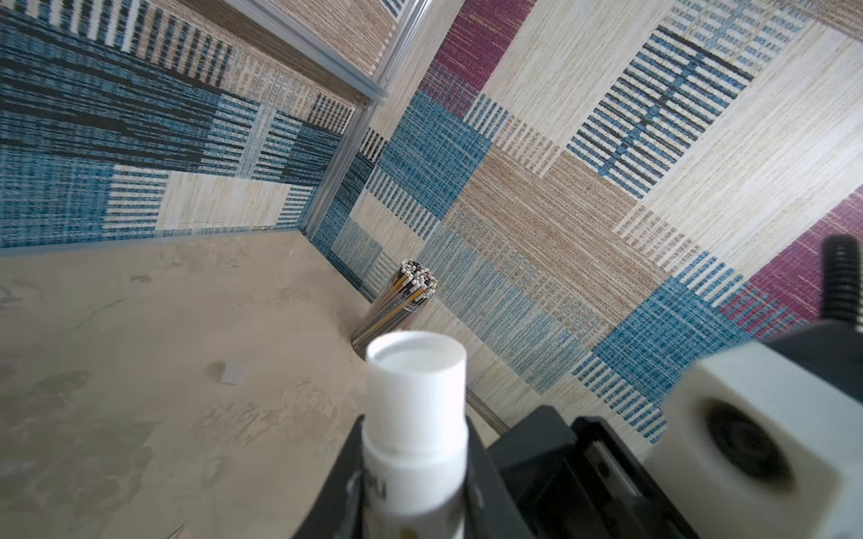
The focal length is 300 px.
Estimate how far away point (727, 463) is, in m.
0.085
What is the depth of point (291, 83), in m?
0.561
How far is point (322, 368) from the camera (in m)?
0.504
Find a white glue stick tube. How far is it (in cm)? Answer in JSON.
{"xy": [415, 427], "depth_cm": 6.2}
